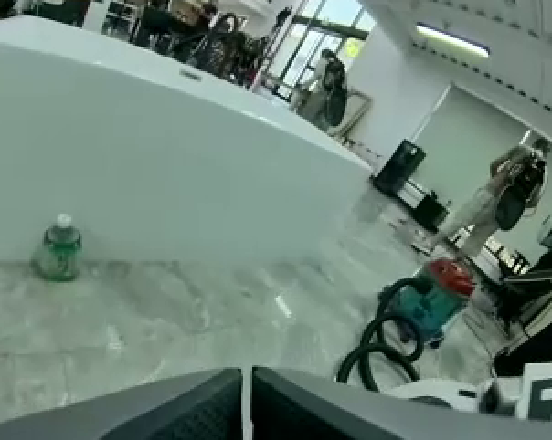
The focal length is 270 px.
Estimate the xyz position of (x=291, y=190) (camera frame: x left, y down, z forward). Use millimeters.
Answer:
(-60, -113, 1058)

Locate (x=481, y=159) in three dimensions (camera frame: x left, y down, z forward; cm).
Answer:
(-398.5, -119.8, 472.4)

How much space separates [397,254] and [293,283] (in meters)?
1.68

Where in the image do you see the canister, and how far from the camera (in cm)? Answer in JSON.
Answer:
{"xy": [437, 303], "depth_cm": 132.2}

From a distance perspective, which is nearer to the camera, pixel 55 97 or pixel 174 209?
pixel 55 97

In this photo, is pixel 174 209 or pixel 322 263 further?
pixel 322 263

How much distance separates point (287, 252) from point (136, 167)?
86.5cm

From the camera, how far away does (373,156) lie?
237.81 inches

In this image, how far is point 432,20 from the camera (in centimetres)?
367.3

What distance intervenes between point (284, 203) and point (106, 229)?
0.65 metres

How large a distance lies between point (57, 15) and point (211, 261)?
3.74 m

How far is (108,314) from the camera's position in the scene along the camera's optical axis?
663 mm

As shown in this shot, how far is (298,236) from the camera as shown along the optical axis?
4.289 ft

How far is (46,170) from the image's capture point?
20.73 inches

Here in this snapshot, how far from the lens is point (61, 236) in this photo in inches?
23.14

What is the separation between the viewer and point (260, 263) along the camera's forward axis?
1.27 metres

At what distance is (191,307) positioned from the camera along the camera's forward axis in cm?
84.4
